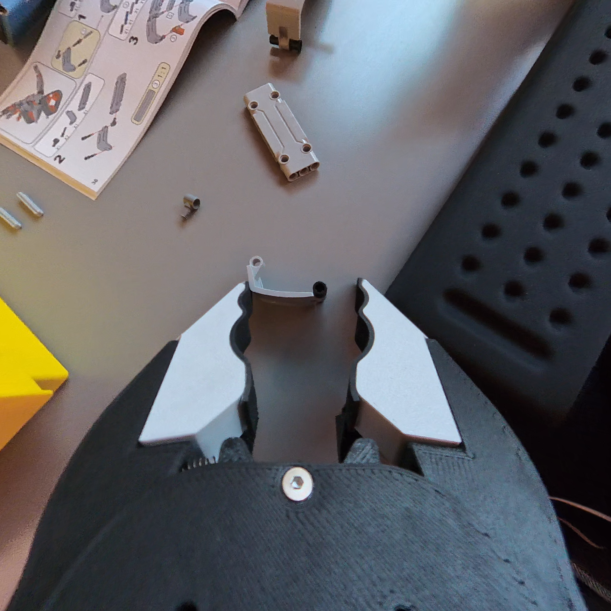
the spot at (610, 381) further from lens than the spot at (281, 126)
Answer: Nope.
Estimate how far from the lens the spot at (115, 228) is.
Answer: 6.8 inches.
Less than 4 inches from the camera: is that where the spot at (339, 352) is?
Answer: Nope.
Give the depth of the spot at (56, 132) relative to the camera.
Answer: 7.4 inches.
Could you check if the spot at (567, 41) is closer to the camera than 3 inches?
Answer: Nope.
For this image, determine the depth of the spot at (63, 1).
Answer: 7.7 inches.
